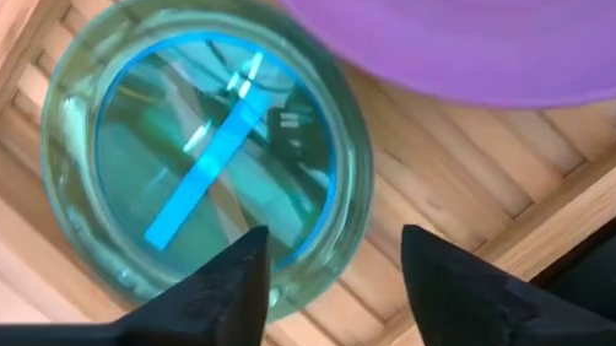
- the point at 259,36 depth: 15.5 centimetres
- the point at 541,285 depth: 16.7 centimetres
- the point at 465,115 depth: 17.0 centimetres
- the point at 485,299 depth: 6.7 centimetres
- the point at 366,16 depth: 13.8 centimetres
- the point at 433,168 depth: 17.7 centimetres
